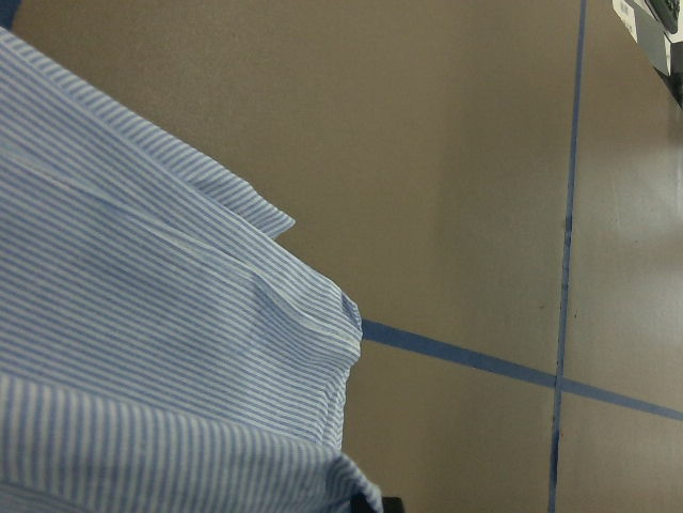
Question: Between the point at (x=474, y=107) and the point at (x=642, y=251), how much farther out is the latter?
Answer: 197 millimetres.

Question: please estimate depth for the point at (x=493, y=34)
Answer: 362 millimetres.

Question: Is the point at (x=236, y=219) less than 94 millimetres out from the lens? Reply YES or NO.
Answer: NO.

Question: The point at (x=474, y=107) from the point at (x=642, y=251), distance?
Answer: 321 millimetres.

